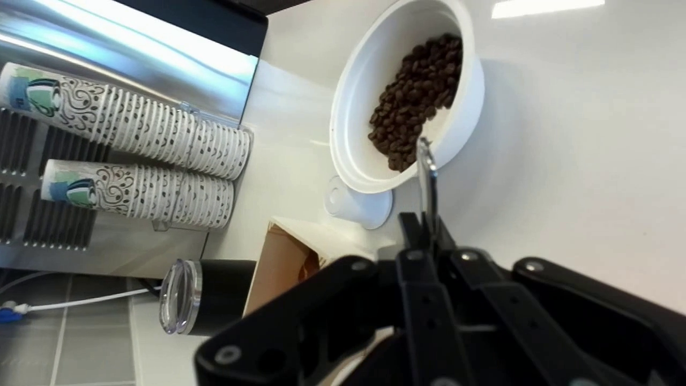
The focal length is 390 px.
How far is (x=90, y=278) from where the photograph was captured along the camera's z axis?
29.38 inches

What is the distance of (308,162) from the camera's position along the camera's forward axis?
0.502m

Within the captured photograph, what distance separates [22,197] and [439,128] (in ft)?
2.148

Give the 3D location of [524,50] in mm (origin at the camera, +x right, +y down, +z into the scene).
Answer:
(122, -99, 270)

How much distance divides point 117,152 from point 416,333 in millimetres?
665

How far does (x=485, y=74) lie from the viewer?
0.294m

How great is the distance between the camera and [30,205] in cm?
62.3

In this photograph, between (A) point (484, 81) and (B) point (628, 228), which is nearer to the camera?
(B) point (628, 228)

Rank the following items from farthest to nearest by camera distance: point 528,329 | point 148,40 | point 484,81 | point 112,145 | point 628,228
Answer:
point 148,40, point 112,145, point 484,81, point 628,228, point 528,329

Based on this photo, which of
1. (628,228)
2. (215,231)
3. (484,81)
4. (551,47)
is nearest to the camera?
(628,228)

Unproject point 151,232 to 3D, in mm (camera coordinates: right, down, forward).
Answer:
(-358, 71, 724)

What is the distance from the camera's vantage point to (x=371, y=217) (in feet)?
1.137

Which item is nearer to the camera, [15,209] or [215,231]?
[15,209]

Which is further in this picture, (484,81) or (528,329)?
(484,81)

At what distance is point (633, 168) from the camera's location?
202 millimetres

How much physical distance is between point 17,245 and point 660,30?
82.8 cm

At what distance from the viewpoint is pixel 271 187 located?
0.583 m

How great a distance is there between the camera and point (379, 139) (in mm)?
345

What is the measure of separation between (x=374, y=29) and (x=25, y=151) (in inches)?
22.98

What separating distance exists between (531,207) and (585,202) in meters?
0.031

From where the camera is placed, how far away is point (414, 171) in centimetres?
25.5

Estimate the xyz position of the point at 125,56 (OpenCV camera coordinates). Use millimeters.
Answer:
(-358, -224, 638)

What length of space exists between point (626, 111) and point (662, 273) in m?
0.085
